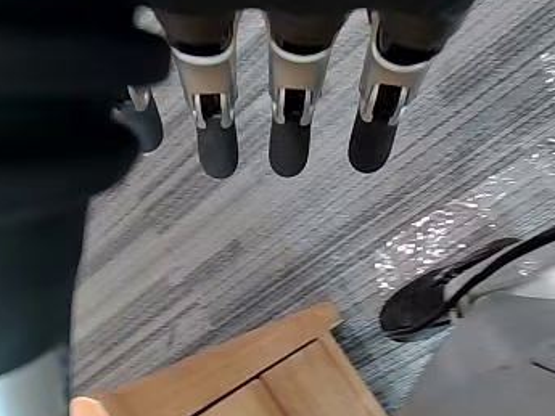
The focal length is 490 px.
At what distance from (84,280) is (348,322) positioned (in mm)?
466

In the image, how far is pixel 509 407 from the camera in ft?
0.510

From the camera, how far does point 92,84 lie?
0.175 ft

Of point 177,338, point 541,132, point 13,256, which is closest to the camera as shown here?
point 13,256

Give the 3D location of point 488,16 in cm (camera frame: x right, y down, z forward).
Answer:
(24.3, -21.7, 61.4)

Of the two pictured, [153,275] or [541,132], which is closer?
[541,132]

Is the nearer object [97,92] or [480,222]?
[97,92]

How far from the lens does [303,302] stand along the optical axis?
682 mm

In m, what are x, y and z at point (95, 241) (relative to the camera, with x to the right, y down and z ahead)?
(-0.308, 0.058, 0.813)

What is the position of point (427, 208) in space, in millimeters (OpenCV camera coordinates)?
(189, 2, 630)

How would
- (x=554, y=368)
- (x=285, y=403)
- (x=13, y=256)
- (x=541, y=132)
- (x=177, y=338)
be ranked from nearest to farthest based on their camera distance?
(x=13, y=256) → (x=554, y=368) → (x=285, y=403) → (x=541, y=132) → (x=177, y=338)

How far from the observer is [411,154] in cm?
63.8

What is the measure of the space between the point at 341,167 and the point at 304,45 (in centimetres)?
53.0

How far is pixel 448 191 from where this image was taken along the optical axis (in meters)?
0.622

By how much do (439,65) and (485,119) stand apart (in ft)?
0.282

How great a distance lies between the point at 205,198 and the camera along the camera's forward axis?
73.9 centimetres

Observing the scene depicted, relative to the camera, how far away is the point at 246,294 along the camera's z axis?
2.340ft

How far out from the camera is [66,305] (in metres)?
0.062

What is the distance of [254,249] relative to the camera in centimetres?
71.0

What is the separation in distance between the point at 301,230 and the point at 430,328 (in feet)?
0.705

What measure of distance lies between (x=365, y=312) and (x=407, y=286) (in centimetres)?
6.6

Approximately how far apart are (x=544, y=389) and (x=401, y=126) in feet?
1.693

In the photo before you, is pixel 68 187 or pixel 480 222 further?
pixel 480 222
